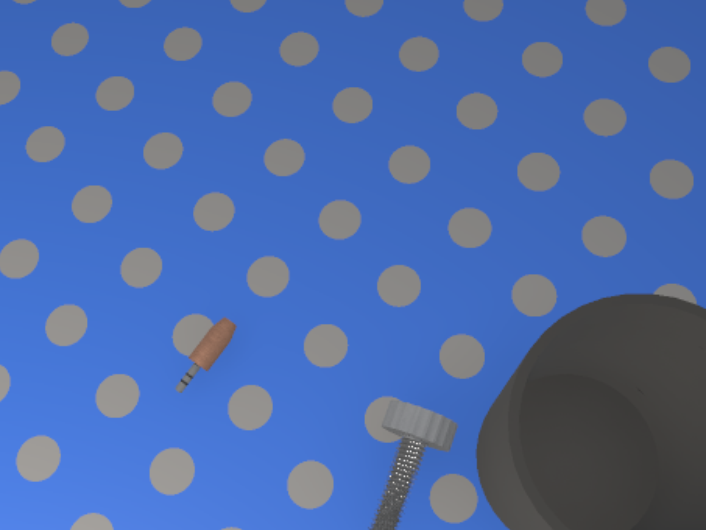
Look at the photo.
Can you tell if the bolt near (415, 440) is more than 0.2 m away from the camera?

yes

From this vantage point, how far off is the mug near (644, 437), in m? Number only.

0.297

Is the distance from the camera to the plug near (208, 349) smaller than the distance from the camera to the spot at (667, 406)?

no

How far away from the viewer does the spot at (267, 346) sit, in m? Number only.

0.326

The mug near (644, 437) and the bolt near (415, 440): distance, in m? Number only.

0.094

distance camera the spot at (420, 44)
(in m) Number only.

0.369

